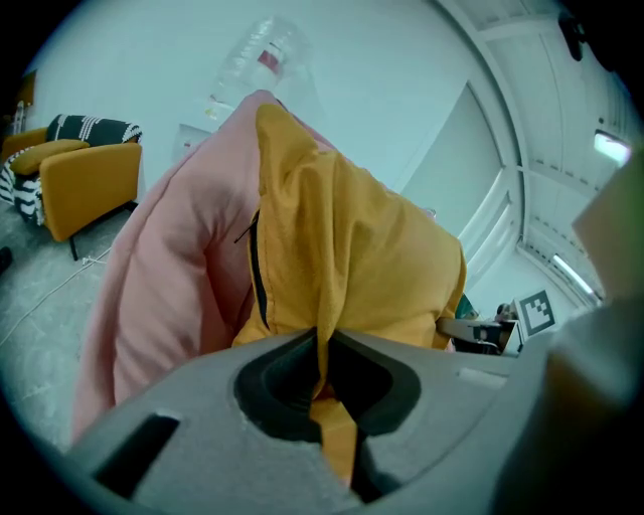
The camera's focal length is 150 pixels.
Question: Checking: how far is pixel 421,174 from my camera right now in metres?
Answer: 1.124

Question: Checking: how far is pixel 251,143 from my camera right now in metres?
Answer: 0.180

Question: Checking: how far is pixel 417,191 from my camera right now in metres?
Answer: 1.220

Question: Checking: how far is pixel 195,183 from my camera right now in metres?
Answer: 0.131

